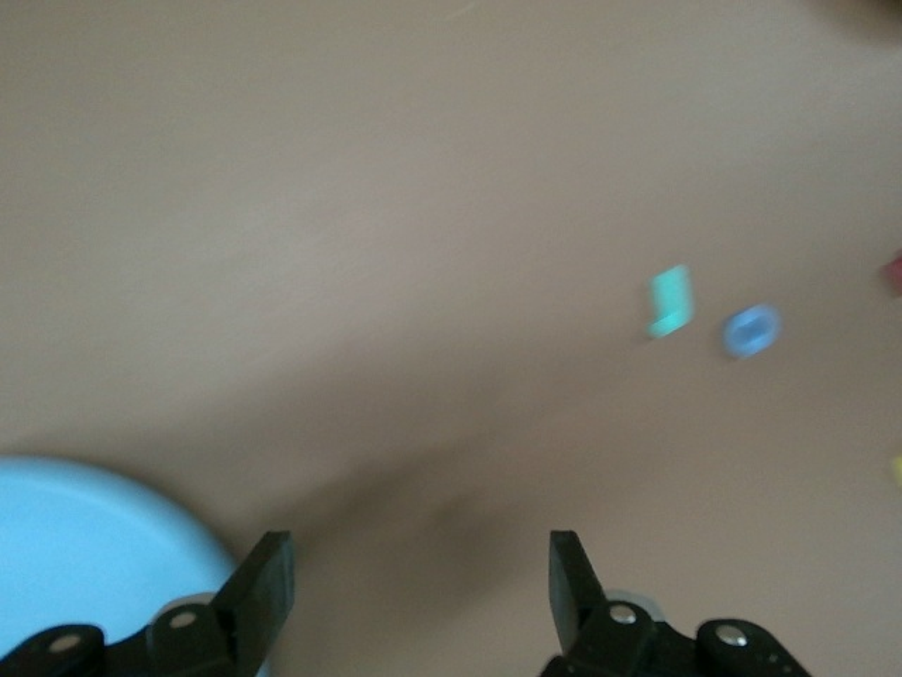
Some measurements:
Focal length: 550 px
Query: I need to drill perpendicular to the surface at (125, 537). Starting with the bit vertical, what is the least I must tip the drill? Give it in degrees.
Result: 19
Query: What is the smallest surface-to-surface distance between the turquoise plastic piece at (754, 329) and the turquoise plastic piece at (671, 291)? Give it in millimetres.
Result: 21
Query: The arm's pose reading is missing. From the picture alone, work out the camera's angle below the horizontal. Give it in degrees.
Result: 78
